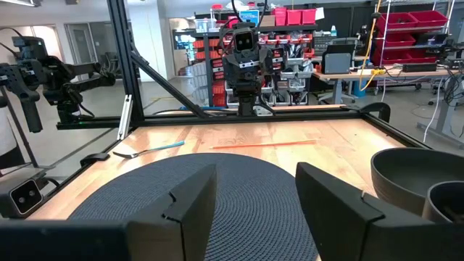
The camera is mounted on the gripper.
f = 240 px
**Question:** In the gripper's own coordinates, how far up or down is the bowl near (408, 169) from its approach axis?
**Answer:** 0.122 metres down

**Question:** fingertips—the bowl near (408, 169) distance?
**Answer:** roughly 0.360 metres

